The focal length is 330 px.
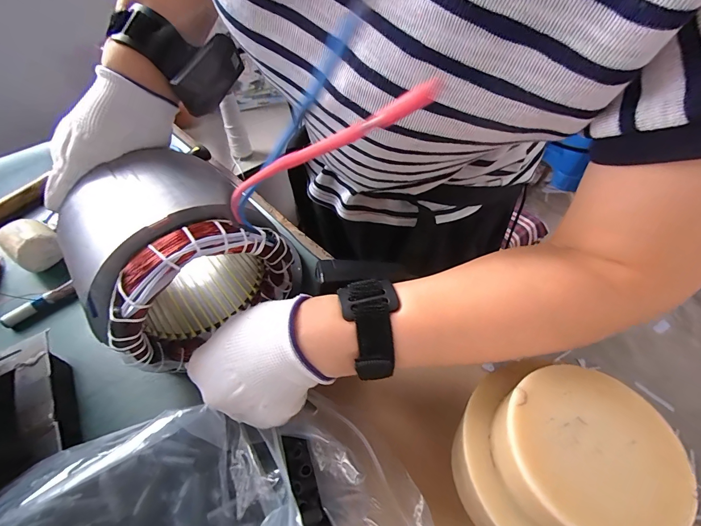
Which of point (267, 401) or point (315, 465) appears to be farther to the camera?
point (315, 465)

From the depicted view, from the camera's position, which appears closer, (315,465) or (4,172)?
(315,465)

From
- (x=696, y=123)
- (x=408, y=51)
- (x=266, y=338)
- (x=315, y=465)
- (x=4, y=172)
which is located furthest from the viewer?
(x=4, y=172)

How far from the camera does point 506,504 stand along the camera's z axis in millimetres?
179

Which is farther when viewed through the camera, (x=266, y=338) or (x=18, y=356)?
(x=18, y=356)

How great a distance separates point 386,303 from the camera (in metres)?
0.20

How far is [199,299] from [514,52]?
304 mm

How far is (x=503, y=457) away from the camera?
0.632 ft

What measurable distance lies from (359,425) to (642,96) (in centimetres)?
25.0

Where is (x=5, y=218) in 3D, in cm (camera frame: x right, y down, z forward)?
(-50.3, -6.5, 48.7)

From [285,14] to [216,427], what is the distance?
258mm

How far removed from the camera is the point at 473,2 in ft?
0.44

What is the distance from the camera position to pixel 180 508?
21.1 centimetres

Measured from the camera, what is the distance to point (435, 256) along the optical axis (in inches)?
16.55

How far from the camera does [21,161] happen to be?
1.944ft

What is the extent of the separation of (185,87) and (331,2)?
0.16 meters

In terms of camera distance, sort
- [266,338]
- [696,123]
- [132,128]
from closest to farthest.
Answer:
[696,123] → [266,338] → [132,128]

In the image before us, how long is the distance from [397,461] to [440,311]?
125 millimetres

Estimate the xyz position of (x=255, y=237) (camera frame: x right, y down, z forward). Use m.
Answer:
(-0.071, -0.019, 0.249)

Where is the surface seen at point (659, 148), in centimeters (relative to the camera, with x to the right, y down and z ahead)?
(13.0, -4.8, 14.1)

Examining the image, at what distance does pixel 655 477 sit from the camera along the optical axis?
0.526 feet

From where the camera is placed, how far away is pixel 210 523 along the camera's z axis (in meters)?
0.21

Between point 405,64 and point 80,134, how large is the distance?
247 millimetres
